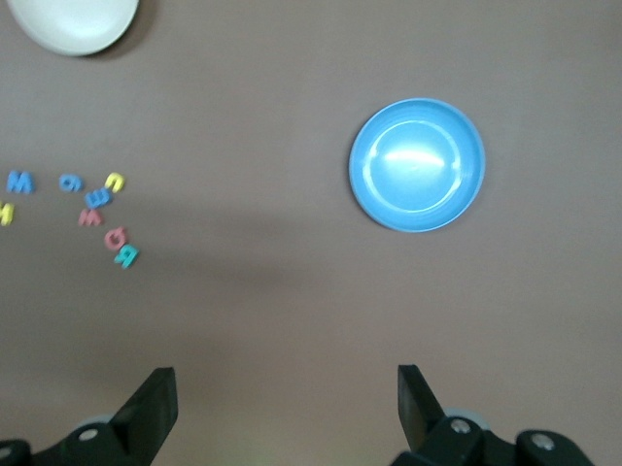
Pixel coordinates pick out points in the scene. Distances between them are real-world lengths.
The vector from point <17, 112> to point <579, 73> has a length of 875 millimeters.
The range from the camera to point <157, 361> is 654 millimeters.
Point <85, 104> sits 596 millimeters from the camera.
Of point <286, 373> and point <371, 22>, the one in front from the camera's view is point <371, 22>.
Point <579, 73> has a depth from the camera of 549 millimeters.
